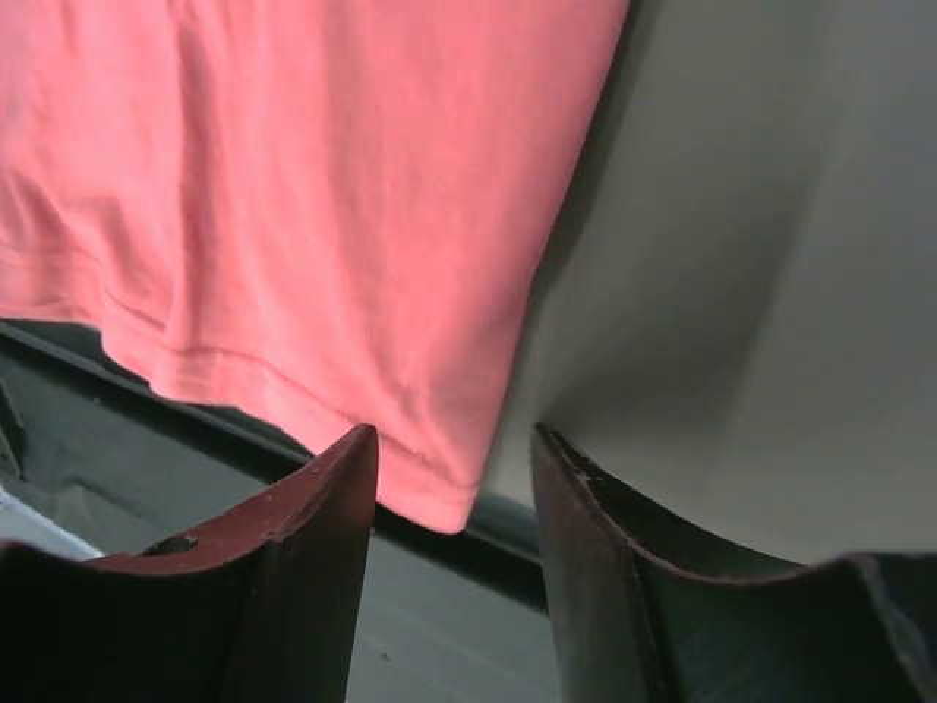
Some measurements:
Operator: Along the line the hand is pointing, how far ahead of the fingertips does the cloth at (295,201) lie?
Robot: 4.4 centimetres in the pointing direction.
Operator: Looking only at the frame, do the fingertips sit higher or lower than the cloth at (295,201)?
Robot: In the frame, the fingertips appear lower than the cloth at (295,201).
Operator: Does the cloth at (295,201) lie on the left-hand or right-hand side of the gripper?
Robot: Left!
